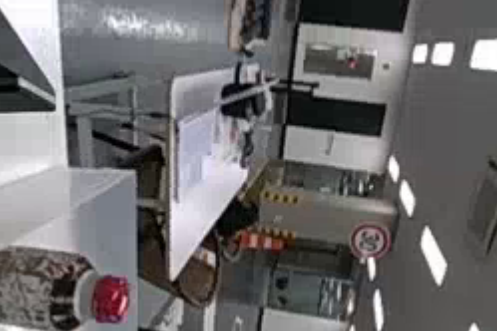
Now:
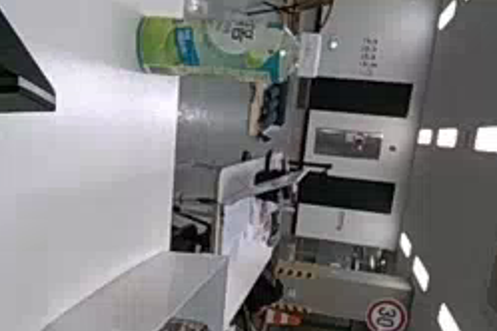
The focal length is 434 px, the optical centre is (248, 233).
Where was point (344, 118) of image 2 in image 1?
[335, 33]
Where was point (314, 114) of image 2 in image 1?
[304, 28]
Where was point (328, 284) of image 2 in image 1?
[314, 208]
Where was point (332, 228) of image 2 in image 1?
[320, 151]
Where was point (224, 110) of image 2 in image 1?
[200, 20]
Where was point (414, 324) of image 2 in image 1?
[397, 247]
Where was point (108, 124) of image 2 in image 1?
out of view
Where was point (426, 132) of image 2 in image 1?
[421, 48]
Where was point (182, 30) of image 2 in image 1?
out of view
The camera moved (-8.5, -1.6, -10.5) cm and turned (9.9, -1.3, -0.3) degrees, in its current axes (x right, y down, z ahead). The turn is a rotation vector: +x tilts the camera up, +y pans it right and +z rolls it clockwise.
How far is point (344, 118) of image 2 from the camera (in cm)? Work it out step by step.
In image 1: (335, 33)
Lens distortion: small
With the camera's turn undone = (335, 33) rotated by (-9.9, 1.3, 0.3) degrees = (341, 118)
Disparity in x = 341 − 344 = -3 px, too small to triangulate
Depth by eye ≈ 995.9 cm
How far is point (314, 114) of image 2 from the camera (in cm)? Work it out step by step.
In image 1: (304, 28)
Lens distortion: small
With the camera's turn undone = (304, 28) rotated by (-9.9, 1.3, 0.3) degrees = (311, 113)
Disparity in x = 311 − 314 = -3 px, too small to triangulate
Depth by eye ≈ 1009.4 cm
